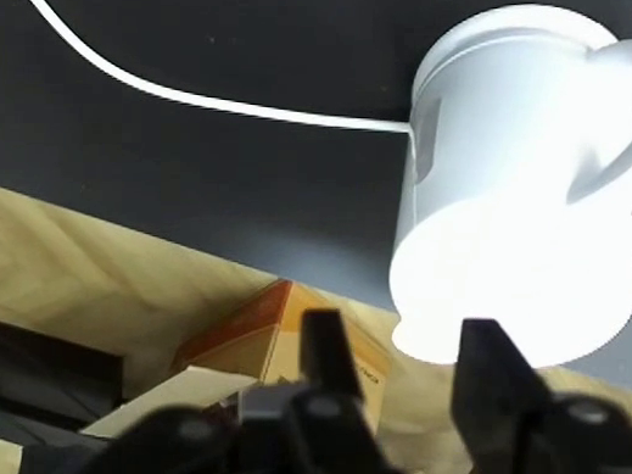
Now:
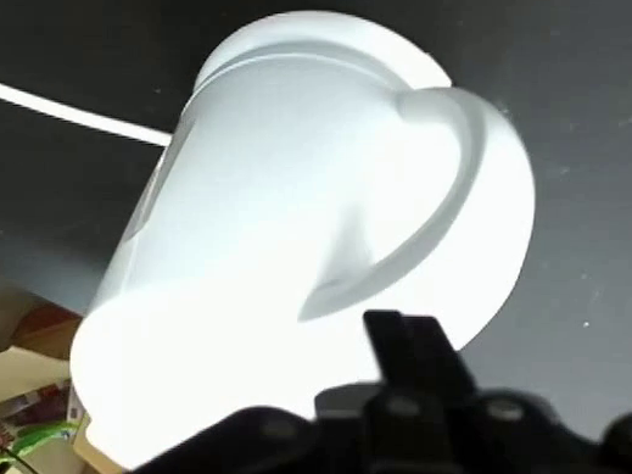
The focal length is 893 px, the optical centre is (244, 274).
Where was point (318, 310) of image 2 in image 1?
[580, 197]
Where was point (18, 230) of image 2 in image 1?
[265, 224]
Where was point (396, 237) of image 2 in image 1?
[617, 146]
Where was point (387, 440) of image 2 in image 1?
on the gripper
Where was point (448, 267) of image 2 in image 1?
out of view
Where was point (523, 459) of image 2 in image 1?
on the gripper
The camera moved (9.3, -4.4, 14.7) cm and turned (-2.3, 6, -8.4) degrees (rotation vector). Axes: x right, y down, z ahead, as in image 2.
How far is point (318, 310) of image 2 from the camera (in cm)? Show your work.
Match in image 1: (580, 197)
Lens distortion: small
With the camera's turn undone = (580, 197) rotated by (2.3, -6, 8.4) degrees = (488, 206)
Disparity in x = 488 - 318 = 170 px
Pixels from centre = 488 - 244 = 244 px
Depth = (focal length * move right - pixels from centre * move ahead) / disparity = (893 * 9.3 - 244 * 14.7) / 170 = (8304.9 - 3586.8) / 170 = 4718.1 / 170 = 27.8 cm
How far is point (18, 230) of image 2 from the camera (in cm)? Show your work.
Match in image 1: (265, 224)
Lens distortion: small
With the camera's turn undone = (265, 224) rotated by (2.3, -6, 8.4) degrees = (181, 185)
Disparity in x = 181 - 18 = 163 px
Pixels from centre = 181 - 244 = -63 px
Depth = (focal length * move right - pixels from centre * move ahead) / disparity = (893 * 9.3 - (-63) * 14.7) / 163 = (8304.9 - (-926.1)) / 163 = 9231 / 163 = 56.6 cm
